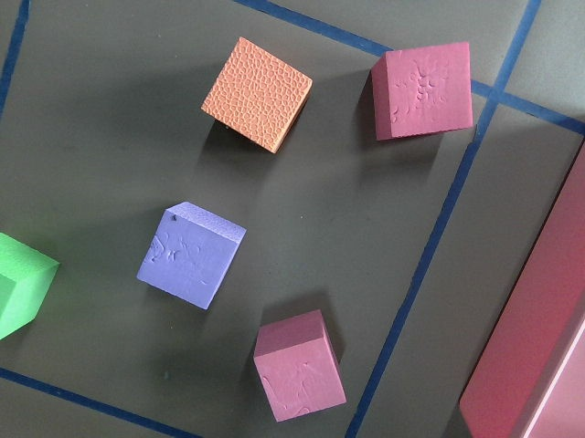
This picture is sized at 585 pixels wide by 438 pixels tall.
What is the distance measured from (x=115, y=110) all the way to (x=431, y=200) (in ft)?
0.945

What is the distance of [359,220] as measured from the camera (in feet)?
1.241

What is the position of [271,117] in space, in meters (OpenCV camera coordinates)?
(-0.017, -0.073, 0.309)

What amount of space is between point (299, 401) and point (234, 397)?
0.089 metres

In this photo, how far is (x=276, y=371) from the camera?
1.108 feet

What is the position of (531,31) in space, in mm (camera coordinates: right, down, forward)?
(201, -158, 356)

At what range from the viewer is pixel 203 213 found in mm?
365

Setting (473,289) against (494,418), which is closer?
(494,418)

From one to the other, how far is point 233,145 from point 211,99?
0.068 m

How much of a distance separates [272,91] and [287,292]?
7.09 inches

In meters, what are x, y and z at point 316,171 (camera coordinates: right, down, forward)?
(0.020, -0.041, 0.373)

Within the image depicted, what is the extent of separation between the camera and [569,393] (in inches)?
15.64

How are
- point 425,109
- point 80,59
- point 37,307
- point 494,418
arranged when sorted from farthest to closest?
point 37,307, point 80,59, point 494,418, point 425,109

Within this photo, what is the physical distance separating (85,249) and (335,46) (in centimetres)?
28.5

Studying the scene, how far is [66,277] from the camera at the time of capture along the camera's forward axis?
388 mm

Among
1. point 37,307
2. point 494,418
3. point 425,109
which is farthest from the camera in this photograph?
point 37,307

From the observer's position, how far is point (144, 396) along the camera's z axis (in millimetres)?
403

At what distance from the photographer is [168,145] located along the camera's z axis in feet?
1.216

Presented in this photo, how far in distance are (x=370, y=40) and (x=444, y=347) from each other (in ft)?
0.931

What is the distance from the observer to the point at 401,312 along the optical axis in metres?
0.390

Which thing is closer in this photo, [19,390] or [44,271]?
[44,271]

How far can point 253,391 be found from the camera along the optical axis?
40.1 centimetres

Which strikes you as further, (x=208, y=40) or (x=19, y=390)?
(x=19, y=390)
